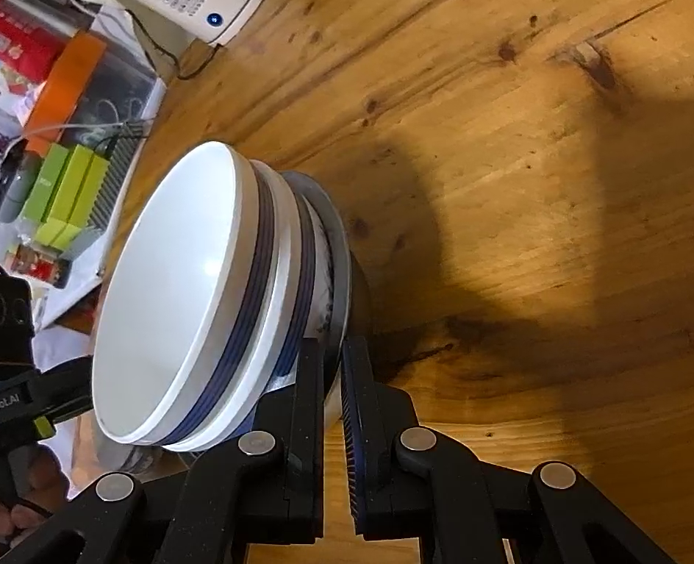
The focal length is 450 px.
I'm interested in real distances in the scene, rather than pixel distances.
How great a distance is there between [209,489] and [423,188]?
0.167 m

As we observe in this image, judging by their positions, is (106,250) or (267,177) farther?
(106,250)

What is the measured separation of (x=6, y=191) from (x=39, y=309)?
1.699 ft

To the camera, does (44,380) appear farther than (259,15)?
No

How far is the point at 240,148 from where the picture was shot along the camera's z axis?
0.367m

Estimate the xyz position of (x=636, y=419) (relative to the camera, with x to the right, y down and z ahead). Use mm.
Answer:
(86, 43, 111)

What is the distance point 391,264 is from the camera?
204mm

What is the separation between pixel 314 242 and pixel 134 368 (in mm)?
96

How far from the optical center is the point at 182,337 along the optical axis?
0.585 ft

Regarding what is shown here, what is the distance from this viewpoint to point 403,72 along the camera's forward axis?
0.240 meters

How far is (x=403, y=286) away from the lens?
0.194m

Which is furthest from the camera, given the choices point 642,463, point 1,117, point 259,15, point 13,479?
point 1,117

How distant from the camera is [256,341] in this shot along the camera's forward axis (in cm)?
11.7

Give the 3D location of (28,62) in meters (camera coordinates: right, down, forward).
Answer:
(-0.627, -0.419, 0.647)

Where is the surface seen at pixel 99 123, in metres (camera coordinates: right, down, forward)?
(-0.490, -0.307, 0.759)

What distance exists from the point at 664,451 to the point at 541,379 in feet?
0.164

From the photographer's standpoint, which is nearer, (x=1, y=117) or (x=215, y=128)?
(x=215, y=128)

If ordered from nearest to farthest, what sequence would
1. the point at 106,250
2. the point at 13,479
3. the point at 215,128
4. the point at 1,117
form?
1. the point at 13,479
2. the point at 215,128
3. the point at 106,250
4. the point at 1,117

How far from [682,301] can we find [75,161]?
853 millimetres

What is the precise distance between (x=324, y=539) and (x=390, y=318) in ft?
0.340

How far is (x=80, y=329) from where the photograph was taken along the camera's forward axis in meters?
1.217

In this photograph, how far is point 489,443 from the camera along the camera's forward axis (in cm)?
14.4

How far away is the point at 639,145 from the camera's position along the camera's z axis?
0.131 m
